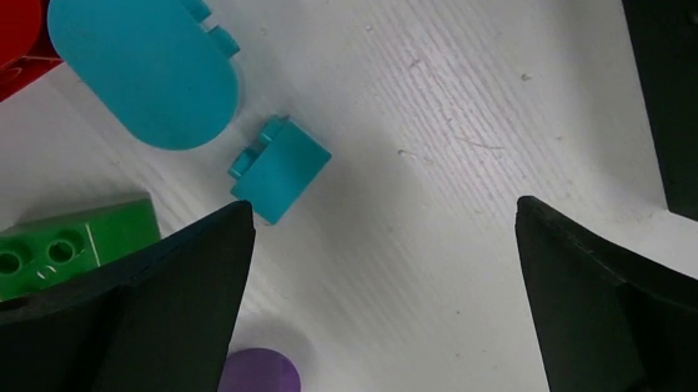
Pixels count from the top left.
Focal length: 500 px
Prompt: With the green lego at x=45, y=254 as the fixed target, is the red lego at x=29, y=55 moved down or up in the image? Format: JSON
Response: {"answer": "down"}

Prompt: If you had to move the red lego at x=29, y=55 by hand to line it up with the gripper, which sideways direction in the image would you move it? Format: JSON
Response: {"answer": "right"}

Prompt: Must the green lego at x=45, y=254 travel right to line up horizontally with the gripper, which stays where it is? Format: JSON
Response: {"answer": true}

